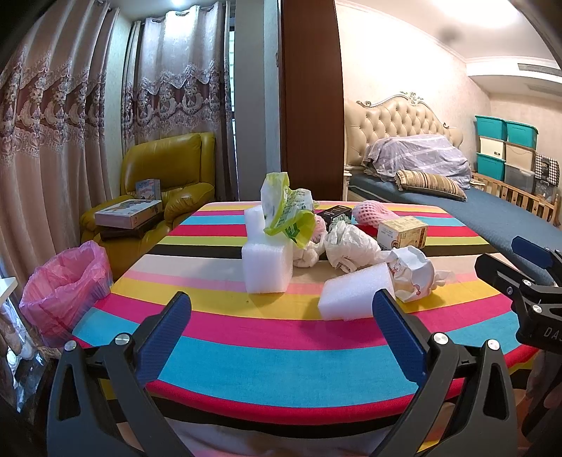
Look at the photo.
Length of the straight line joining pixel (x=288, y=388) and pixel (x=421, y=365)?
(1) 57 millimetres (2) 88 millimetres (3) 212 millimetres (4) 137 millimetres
(4) 137 millimetres

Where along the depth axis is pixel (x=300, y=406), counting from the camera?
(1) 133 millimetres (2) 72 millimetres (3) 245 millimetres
(1) 133 millimetres

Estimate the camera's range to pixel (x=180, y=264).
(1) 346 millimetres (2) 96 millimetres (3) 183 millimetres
(1) 346 millimetres

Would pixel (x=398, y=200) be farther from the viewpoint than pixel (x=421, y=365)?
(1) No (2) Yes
(2) Yes

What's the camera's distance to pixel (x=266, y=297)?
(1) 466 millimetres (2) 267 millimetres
(2) 267 millimetres

